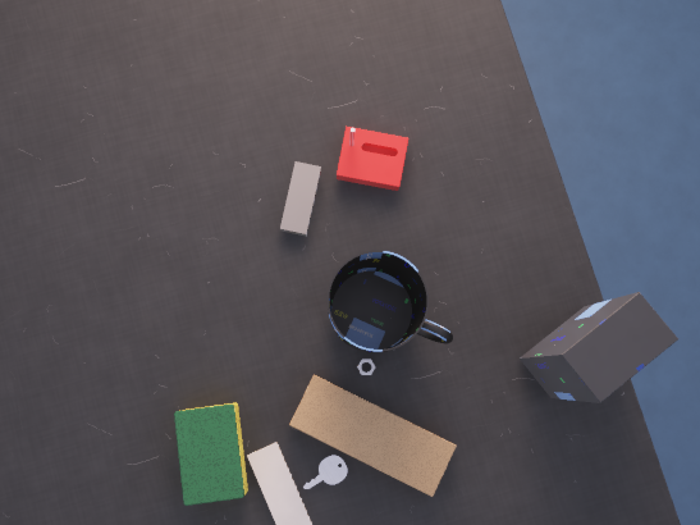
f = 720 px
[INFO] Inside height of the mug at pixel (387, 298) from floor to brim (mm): 103 mm
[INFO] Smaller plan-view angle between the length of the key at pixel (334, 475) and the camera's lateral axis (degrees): 31°
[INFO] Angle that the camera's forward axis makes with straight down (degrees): 9°
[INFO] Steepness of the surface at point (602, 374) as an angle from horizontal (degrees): 0°
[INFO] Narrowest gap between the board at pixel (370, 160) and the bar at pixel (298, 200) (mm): 18 mm
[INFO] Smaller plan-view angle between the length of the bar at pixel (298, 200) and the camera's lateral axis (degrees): 78°
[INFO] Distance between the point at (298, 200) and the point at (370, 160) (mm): 86 mm
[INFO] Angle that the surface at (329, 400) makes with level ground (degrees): 0°
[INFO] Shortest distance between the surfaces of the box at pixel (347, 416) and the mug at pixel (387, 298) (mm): 41 mm
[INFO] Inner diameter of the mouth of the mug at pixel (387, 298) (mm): 88 mm
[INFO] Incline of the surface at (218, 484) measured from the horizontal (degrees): 0°
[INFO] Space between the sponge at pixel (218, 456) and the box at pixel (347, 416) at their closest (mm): 50 mm
